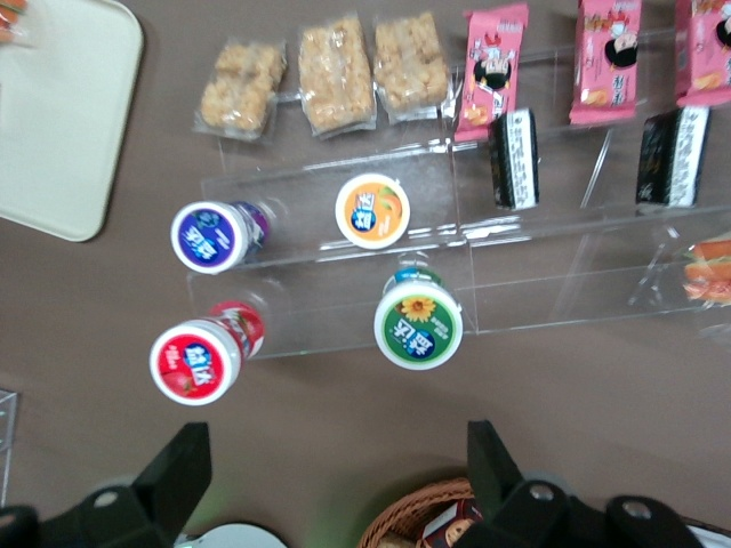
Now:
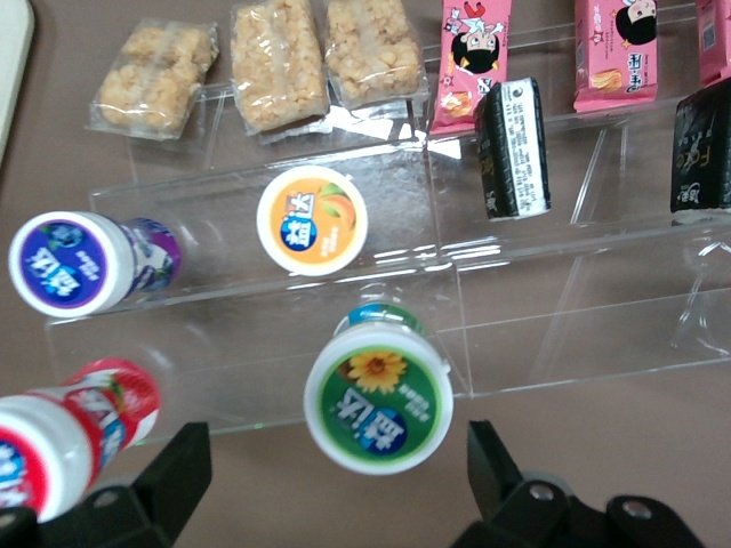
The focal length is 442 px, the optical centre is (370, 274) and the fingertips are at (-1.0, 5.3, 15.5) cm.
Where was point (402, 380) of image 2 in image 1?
[433, 315]
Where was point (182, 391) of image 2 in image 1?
[279, 324]
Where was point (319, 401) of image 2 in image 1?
[383, 325]
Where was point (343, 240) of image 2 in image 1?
[393, 224]
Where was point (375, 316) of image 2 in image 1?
[412, 277]
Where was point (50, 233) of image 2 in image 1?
[199, 217]
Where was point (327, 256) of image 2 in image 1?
[382, 235]
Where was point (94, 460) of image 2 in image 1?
[241, 360]
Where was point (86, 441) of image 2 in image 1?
[238, 348]
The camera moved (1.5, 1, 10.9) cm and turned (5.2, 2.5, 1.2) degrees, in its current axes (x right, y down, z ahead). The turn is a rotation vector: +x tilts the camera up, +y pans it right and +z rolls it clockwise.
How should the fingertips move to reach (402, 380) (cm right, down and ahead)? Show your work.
In image 1: (433, 315)
Lens distortion: small
Without the rotation = (433, 315) rotated by (-5.2, -2.5, -1.2) degrees = (415, 354)
Parallax in y = 354 - 380 = -26 px
Pixels from centre = 354 - 274 = 80 px
Depth = (focal length · move down - pixels from centre · move ahead) / parallax = (442 · 1 - 80 · 10.9) / (-26) = (442 - 872) / (-26) = -430 / (-26) = 16.5 cm
Right of the camera = (x - centre x) · depth / focal length = (402 - 370) · 16.5 / 442 = 1.2 cm
Down from the camera = (y - centre y) · depth / focal length = (380 - 274) · 16.5 / 442 = 4.0 cm
From the fingertips = (right, down, depth) - fingertips = (1.2, 4.0, 16.5) - (-1.0, 5.3, 15.5) = (2.2, -1.3, 1.0) cm
Between the fingers? maybe
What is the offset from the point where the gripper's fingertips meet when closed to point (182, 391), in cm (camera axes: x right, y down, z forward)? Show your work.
In image 1: (279, 324)
Lens distortion: small
Without the rotation = (279, 324) rotated by (-5.2, -2.5, -1.2) degrees = (259, 368)
Parallax in x = 259 - 182 = 77 px
Pixels from centre = 259 - 370 = -111 px
Depth = (focal length · move right - pixels from centre · move ahead) / parallax = (442 · 1.5 - (-111) · 10.9) / 77 = (663 - (-1209.9)) / 77 = 1872.9 / 77 = 24.3 cm
Right of the camera ≈ -10.5 cm
Down from the camera ≈ 6.5 cm
From the fingertips = (right, down, depth) - fingertips = (-10.5, 6.5, 24.3) - (-1.0, 5.3, 15.5) = (-9.5, 1.2, 8.8) cm
Between the fingers? no
